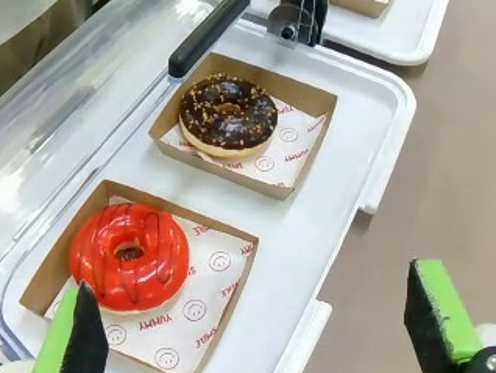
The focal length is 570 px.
<question>If the red-glazed donut at (130, 253) tows the chocolate donut at (226, 113) behind it, which way is the pair heading in the image, left or right?</question>
<answer>Left.</answer>
<question>An arm moving in from the image's right side grabs the first object it reaches horizontally. Which is it, the red-glazed donut at (130, 253) or the chocolate donut at (226, 113)?</question>
<answer>The chocolate donut.</answer>
